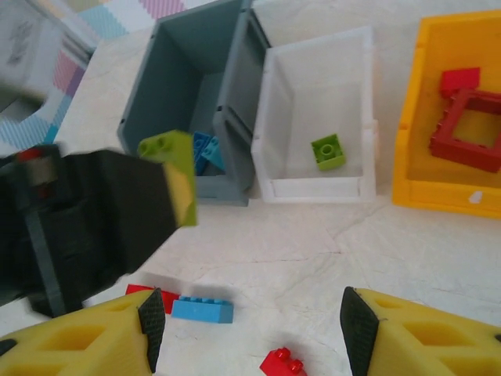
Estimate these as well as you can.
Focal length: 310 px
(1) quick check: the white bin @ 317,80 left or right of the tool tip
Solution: Right.
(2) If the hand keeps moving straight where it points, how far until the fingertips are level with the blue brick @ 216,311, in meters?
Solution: Approx. 0.169 meters.
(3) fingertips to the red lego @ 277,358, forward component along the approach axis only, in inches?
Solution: Approx. 4.7 inches.
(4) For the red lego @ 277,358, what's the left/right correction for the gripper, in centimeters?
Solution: Right: 2.7 centimeters.
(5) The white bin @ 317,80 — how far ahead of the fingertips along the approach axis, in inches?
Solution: Approx. 13.7 inches.
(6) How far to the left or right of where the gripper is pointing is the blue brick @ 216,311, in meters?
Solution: Left: 0.035 meters.
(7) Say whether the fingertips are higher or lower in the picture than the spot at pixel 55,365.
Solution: Higher.
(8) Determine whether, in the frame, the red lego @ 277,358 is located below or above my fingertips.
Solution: Below.
